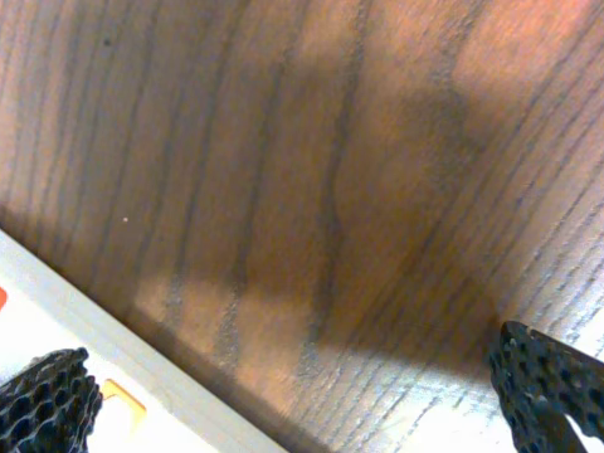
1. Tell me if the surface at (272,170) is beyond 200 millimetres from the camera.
No.
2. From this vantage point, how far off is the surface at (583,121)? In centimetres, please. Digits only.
9.1
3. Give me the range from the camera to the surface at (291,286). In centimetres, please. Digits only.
11.2
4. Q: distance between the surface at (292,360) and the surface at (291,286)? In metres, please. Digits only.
0.022
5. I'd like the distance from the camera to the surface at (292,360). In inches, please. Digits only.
4.5
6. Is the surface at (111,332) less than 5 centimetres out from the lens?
No.
